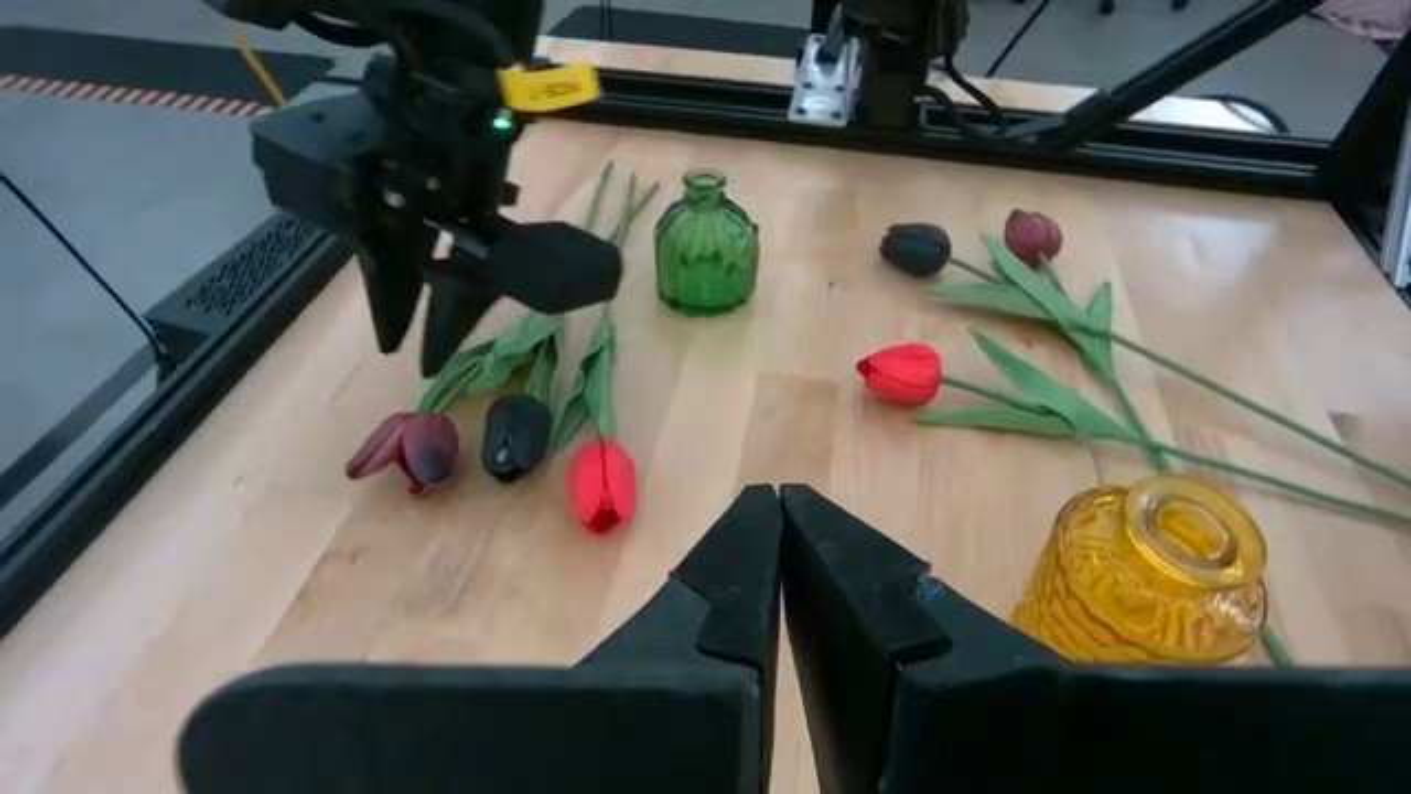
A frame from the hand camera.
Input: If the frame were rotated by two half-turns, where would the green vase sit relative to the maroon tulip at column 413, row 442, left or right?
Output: right
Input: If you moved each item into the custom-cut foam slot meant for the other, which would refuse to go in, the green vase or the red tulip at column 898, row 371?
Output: the green vase
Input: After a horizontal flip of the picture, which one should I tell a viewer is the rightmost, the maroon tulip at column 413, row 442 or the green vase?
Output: the maroon tulip
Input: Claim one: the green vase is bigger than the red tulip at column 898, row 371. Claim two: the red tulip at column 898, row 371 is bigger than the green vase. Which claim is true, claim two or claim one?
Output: claim one
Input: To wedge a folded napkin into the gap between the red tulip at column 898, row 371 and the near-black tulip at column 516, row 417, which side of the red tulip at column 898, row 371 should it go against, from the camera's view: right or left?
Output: left
